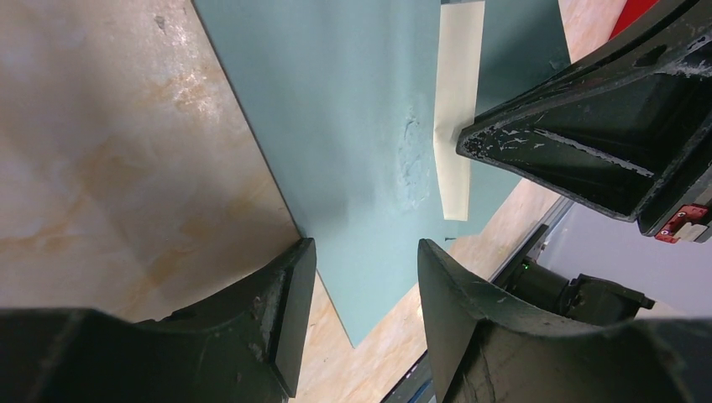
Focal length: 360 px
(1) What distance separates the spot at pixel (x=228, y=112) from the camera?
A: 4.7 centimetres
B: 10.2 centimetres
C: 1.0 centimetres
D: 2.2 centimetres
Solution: B
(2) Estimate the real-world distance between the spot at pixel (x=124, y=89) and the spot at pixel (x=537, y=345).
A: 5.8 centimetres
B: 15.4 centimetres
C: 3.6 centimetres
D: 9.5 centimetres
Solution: D
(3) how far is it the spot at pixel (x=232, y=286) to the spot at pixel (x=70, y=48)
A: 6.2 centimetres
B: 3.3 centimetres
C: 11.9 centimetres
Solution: A
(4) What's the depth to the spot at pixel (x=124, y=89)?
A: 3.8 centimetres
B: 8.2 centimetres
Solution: B
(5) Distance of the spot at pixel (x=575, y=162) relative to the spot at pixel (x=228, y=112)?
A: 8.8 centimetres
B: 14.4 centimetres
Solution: B
